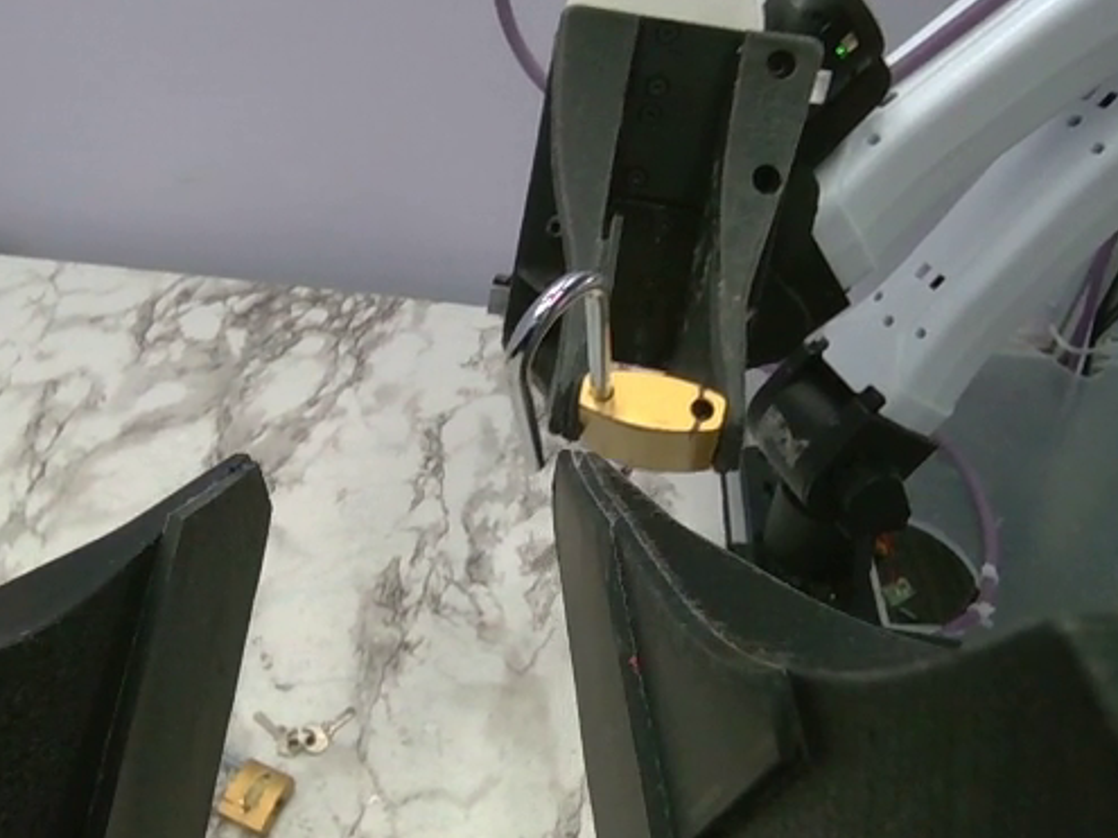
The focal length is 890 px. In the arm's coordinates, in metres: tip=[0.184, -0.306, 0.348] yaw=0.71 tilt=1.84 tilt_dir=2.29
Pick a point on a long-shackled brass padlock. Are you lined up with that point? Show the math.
Long-shackled brass padlock: at (647, 419)
Going straight down, the gripper lands: below the image
Gap right in the image ≈ 0.049 m
Gap up in the image ≈ 0.033 m
Image right, in the arm's axes = (cos(yaw), sin(yaw)) = (cos(0.71), sin(0.71)) = (0.758, 0.652)
Image up, in the arm's axes = (-sin(yaw), cos(yaw)) = (-0.652, 0.758)
Move = gap right · image right + gap up · image up = 0.049 · (0.758, 0.652) + 0.033 · (-0.652, 0.758) = (0.016, 0.057) m
Target = tip + move = (0.184, -0.306) + (0.016, 0.057) = (0.200, -0.249) m
Distance to move = √(0.016² + 0.057²) = 0.059 m
Lined up (within 0.02 m)? 0.059 ≥ 0.02, so no
